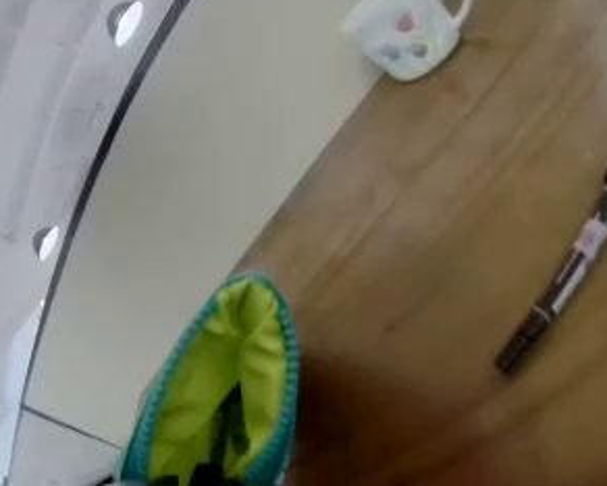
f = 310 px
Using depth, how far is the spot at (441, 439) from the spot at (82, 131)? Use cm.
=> 497.4
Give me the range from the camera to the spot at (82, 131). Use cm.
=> 367.6
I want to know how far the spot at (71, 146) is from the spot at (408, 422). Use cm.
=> 501.9
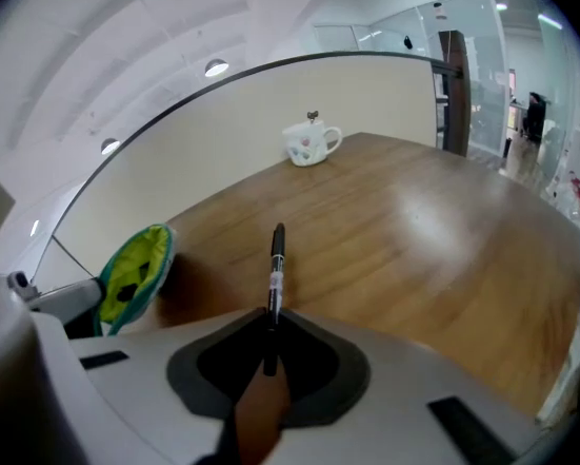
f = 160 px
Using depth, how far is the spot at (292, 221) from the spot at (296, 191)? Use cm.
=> 8.6
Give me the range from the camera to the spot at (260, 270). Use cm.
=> 17.6
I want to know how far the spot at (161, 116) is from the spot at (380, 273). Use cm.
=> 54.1
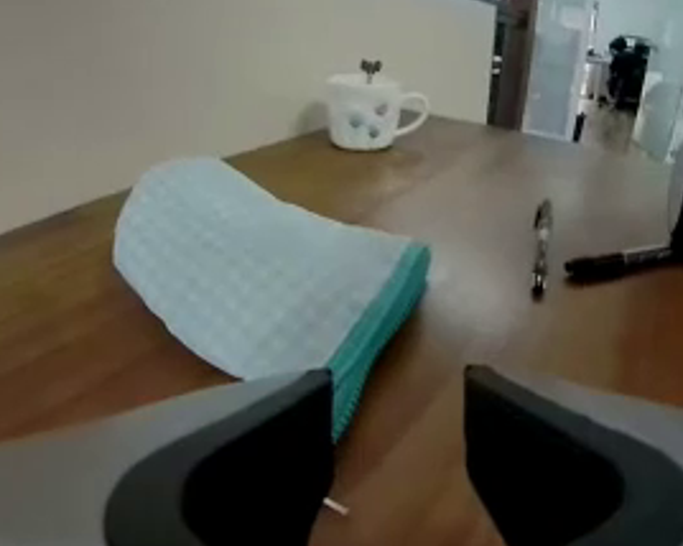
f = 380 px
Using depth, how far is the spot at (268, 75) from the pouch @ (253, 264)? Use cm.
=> 34.7
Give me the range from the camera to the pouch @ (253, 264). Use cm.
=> 20.5
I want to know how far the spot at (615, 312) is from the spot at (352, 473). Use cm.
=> 18.1
